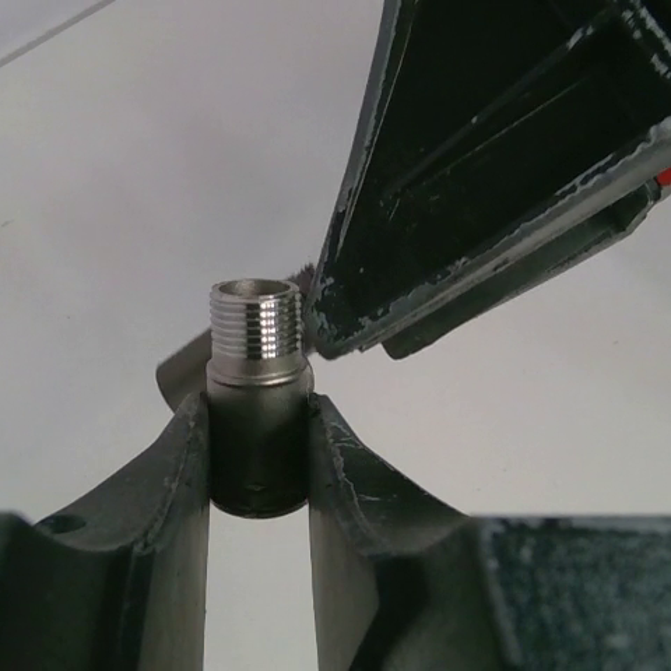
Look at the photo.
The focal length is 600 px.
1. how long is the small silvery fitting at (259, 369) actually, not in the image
5.3 cm
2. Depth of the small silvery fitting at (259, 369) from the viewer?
12.8 cm
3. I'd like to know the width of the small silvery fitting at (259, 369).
2.2 cm
